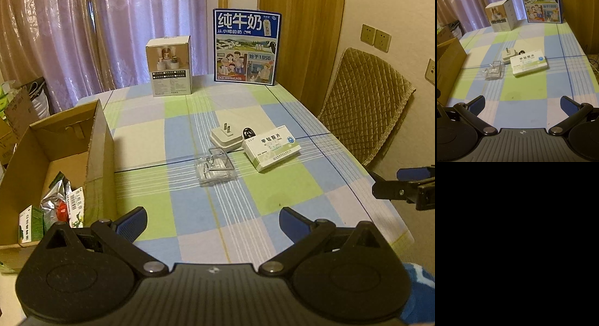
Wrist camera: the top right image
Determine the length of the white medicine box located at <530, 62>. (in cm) 12.2 cm
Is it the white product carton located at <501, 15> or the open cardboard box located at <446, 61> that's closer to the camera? The open cardboard box
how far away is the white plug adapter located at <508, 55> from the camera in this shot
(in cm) 46.5 cm
